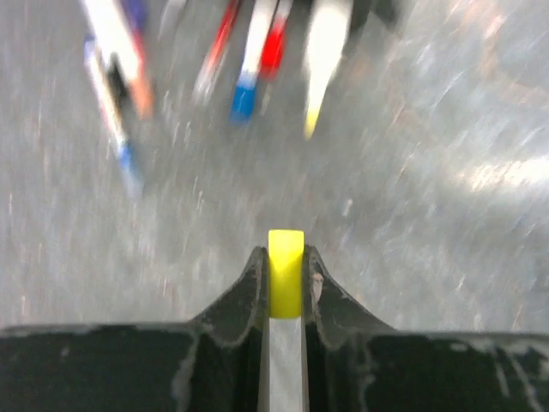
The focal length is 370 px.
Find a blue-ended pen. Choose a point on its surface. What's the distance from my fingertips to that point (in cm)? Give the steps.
Where the fingertips would meet: at (287, 253), depth ≈ 14.9 cm
Blue-ended pen: at (121, 143), depth ≈ 33.1 cm
Ahead = object depth - fingertip depth = 33.1 - 14.9 = 18.2 cm
Right of the fingertips ≈ -15.1 cm
Down from the fingertips ≈ -7.5 cm
Total distance = sqrt(ahead^2 + right^2 + down^2) = sqrt(18.2^2 + (-15.1)^2 + (-7.5)^2) = 24.8 cm
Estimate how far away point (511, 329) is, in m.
0.295
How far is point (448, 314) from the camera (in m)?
0.304
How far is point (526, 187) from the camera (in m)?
0.267
